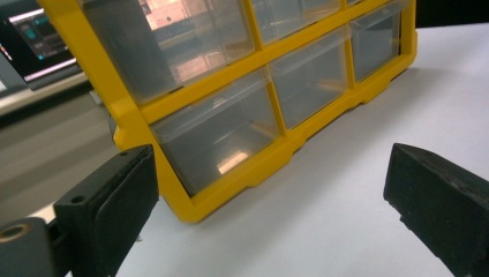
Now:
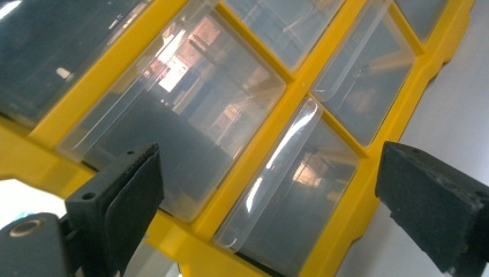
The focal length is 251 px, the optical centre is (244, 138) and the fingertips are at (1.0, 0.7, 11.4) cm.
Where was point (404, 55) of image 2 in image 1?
[341, 85]
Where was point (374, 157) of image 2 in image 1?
[288, 138]
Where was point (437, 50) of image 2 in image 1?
[361, 91]
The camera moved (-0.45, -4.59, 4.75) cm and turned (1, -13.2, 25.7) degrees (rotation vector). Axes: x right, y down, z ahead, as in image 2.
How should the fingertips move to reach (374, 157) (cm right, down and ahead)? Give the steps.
In image 1: (288, 138)
Lens distortion: small
Without the rotation = (288, 138) rotated by (-1, 13.2, -25.7) degrees = (345, 109)
Shift in y = 109 - 157 = -48 px
Pixels from centre = 109 - 138 = -29 px
Depth = (focal length * move down - pixels from centre * move ahead) / shift = (251 * (-4.59) - (-29) * 4.75) / (-48) = (-1152.09 - (-137.75)) / (-48) = -1014.34 / (-48) = 21.1 cm
Right of the camera = (x - centre x) * depth / focal length = (374 - 244) * 21.1 / 251 = 10.9 cm
Down from the camera = (y - centre y) * depth / focal length = (157 - 138) * 21.1 / 251 = 1.6 cm
From the fingertips = (right, down, depth) - fingertips = (10.9, 1.6, 21.1) - (1.0, 0.7, 11.4) = (9.9, 0.9, 9.7) cm
Between the fingers? no
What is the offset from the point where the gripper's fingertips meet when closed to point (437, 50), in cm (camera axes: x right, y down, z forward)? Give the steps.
In image 1: (361, 91)
Lens distortion: small
Without the rotation = (361, 91) rotated by (-1, 13.2, -25.7) degrees = (401, 23)
Shift in x = 401 - 437 = -36 px
Pixels from centre = 401 - 244 = 157 px
Depth = (focal length * move right - pixels from centre * move ahead) / shift = (251 * (-0.45) - 157 * 4.75) / (-36) = (-112.95 - 745.75) / (-36) = -858.7 / (-36) = 23.9 cm
Right of the camera: about 18.6 cm
Down from the camera: about -8.5 cm
From the fingertips = (right, down, depth) - fingertips = (18.6, -8.5, 23.9) - (1.0, 0.7, 11.4) = (17.6, -9.2, 12.5) cm
Between the fingers? no
